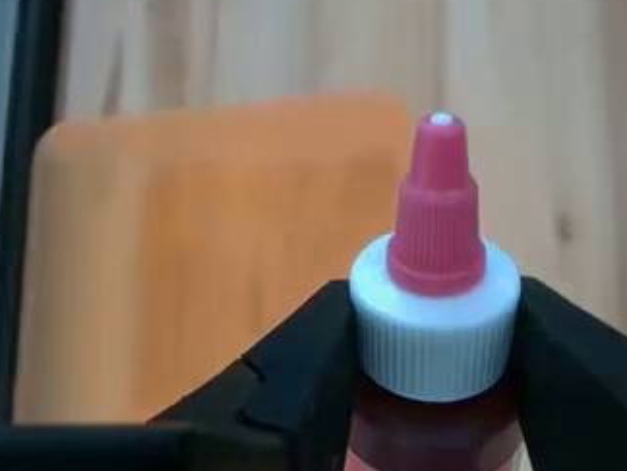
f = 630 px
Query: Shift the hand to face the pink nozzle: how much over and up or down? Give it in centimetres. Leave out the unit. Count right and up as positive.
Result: -0.2, +2.6
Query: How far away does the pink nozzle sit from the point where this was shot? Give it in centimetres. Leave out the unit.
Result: 8.8
